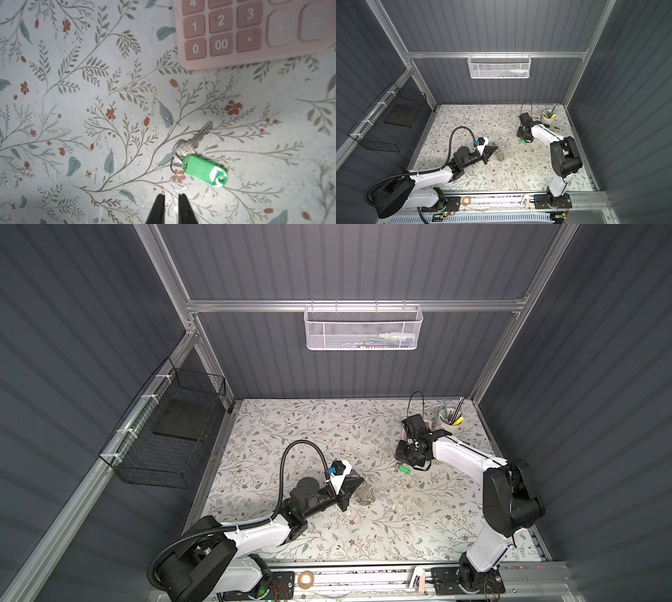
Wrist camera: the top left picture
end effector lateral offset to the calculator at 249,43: right 6.5 centimetres
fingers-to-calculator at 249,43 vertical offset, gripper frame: up 9.0 centimetres
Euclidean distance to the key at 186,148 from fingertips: 6.5 centimetres
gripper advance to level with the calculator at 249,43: 6.6 centimetres
